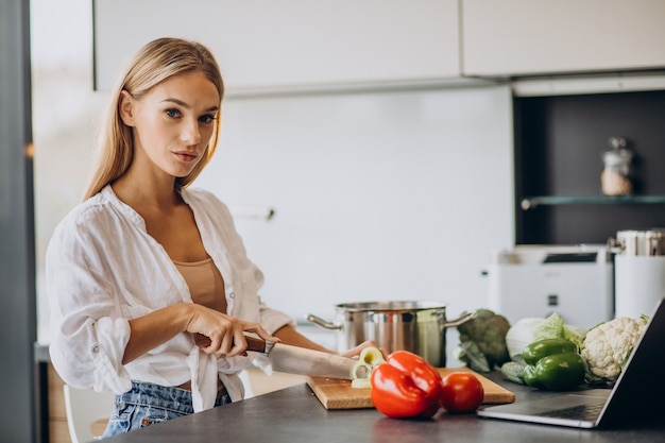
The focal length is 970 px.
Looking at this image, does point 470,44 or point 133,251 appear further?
point 470,44

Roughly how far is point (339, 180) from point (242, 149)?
0.41m

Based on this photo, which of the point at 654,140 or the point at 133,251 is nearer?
the point at 133,251

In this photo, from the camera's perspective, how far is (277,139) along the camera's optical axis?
3719 millimetres

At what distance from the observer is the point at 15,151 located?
373 centimetres

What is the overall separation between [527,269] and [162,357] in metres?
1.65

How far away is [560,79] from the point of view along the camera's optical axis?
3.43 m

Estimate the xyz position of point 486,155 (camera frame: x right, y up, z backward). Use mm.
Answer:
(555, 238, -3514)

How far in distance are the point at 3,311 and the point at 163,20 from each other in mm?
1267

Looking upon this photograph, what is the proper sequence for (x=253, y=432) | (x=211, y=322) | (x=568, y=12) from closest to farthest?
1. (x=253, y=432)
2. (x=211, y=322)
3. (x=568, y=12)

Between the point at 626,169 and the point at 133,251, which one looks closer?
the point at 133,251

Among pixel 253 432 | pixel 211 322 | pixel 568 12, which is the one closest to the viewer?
pixel 253 432

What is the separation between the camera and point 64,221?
1.71m

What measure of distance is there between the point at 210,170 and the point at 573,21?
1462 millimetres

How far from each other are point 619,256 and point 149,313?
50.7 inches

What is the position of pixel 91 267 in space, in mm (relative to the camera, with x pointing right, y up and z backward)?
(-413, -78, -1667)

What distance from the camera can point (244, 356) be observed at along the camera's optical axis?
1.75m

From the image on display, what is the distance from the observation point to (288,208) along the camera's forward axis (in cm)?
371

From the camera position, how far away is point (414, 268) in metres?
3.58

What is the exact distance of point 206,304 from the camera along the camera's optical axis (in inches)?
72.5

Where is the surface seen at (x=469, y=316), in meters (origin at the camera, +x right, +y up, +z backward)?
(0.27, -0.19, -1.93)

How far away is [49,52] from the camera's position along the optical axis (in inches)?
150

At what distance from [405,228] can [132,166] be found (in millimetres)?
1869
